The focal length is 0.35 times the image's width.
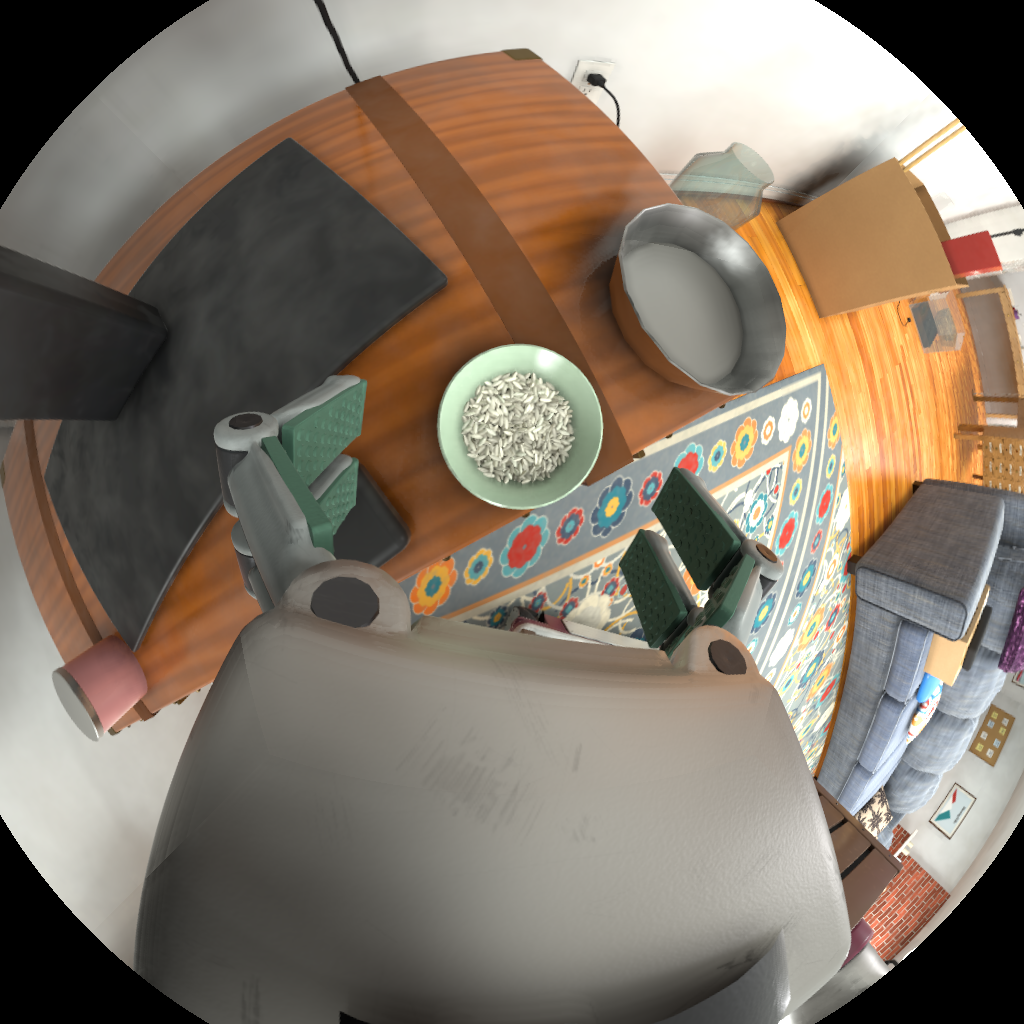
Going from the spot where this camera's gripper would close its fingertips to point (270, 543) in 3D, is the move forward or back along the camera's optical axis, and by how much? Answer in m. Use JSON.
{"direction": "back", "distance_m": 0.082}

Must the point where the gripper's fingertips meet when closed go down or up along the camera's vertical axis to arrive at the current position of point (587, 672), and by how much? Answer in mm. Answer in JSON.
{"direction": "down", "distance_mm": 29}

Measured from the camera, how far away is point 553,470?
207mm

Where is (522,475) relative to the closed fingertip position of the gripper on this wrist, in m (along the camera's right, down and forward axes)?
(0.007, -0.010, 0.076)

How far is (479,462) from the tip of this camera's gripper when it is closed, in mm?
75

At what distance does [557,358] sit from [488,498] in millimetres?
85

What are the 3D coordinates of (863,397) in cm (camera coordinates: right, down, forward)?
(144.7, -47.1, 91.2)

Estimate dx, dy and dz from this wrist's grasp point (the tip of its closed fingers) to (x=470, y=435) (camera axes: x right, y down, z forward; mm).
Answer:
(-23, -32, 68)

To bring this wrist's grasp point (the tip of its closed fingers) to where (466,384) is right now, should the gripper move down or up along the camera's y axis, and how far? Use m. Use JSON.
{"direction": "up", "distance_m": 0.058}

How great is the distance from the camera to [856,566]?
93.9cm

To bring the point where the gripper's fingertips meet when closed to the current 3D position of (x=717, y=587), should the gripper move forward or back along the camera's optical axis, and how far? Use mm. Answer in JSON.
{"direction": "back", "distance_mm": 35}

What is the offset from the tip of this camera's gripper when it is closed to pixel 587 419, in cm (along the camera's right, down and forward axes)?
(4.3, -4.2, 6.7)

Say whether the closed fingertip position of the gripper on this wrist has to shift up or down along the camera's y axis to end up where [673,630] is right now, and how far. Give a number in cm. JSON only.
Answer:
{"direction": "down", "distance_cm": 5.1}

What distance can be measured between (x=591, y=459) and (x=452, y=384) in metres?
0.085

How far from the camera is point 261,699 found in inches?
0.92

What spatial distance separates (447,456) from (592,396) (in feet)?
0.281

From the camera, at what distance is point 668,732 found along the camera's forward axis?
32 mm

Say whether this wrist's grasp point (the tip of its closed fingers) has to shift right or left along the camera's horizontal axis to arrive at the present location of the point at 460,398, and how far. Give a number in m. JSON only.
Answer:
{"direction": "left", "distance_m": 0.028}

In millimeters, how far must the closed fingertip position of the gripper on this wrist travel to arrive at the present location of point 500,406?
89

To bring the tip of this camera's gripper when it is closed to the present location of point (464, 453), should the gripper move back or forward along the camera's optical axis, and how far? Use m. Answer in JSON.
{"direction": "forward", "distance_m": 0.067}
